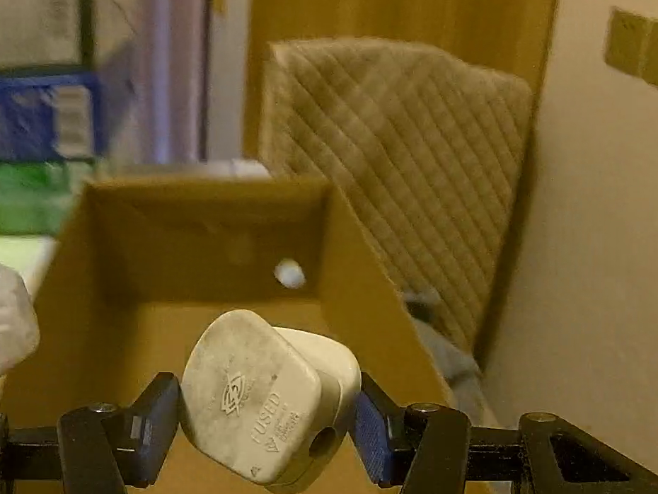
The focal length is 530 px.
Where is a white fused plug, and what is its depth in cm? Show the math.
Pixel: (264, 405)
Edge pixels: (240, 476), (291, 328)
Apparent span = √((291 − 240)² + (476 − 328)²) = 157 px
Physical span ≈ 3.8 cm
Depth = focal length × physical span ÷ apparent span = 530 × 3.8 ÷ 157 = 12.8 cm
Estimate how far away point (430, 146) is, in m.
0.746
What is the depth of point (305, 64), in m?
0.669
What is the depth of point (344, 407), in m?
0.117
